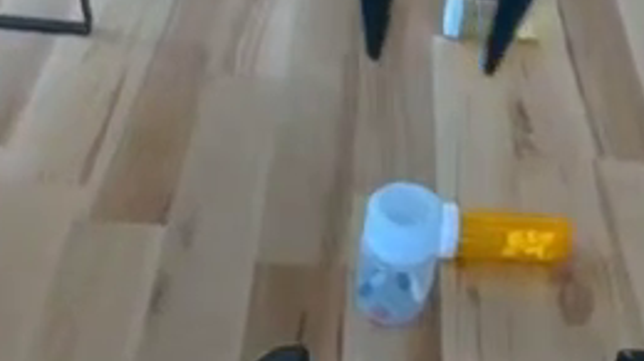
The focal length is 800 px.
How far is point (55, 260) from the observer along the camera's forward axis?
37.9 centimetres

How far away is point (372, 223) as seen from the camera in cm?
32.9

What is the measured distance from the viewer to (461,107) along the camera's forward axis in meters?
0.468

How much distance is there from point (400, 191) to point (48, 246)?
0.169 m

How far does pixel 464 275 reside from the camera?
0.380 m

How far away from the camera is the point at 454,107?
468mm

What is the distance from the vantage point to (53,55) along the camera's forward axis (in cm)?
48.4

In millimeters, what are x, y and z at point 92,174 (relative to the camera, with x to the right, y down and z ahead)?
(-114, -2, 419)

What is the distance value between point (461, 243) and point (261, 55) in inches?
7.26

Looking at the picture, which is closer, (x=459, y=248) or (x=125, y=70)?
(x=459, y=248)

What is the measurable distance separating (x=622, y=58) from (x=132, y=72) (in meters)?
0.303

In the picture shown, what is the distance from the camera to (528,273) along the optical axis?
0.383 metres

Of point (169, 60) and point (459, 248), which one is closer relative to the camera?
point (459, 248)

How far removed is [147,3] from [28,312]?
23.6 centimetres

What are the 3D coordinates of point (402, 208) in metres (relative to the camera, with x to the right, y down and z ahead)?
(0.033, 0.012, 0.328)

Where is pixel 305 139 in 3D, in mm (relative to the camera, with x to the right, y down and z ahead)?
(-8, -21, 443)

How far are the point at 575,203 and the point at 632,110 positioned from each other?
95 mm

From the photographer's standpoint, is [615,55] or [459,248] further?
[615,55]

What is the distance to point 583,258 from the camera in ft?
1.280

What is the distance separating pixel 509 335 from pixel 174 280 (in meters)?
0.155

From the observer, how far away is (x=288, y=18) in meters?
0.521
